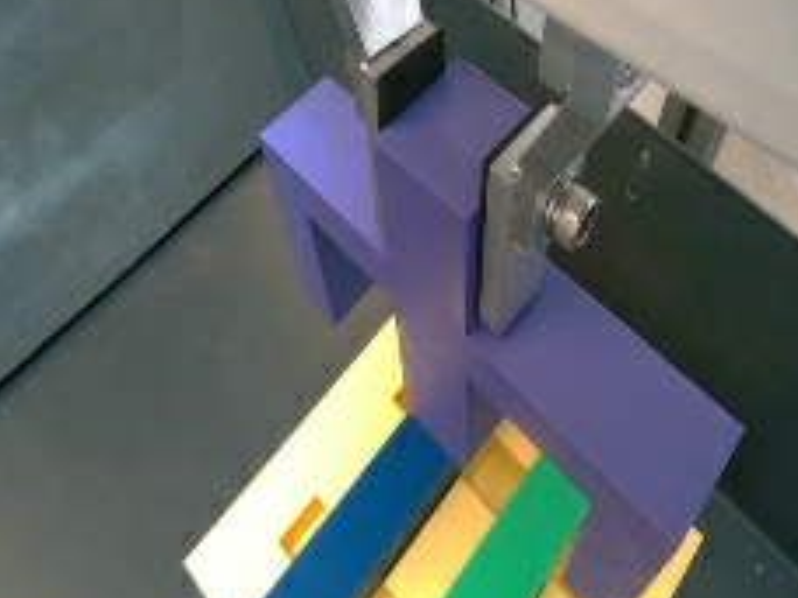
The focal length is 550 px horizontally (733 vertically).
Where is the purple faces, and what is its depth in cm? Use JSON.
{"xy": [460, 250], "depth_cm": 12.7}
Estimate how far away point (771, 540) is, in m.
0.387
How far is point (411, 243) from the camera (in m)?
0.143
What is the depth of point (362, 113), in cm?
13.4
